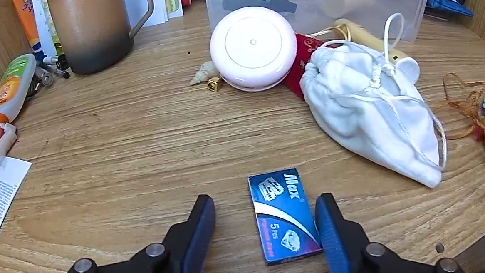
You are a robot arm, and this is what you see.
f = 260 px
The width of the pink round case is 61 mm.
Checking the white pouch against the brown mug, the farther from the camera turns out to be the brown mug.
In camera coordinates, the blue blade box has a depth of 117 mm.
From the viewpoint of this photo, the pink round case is 167 mm away.
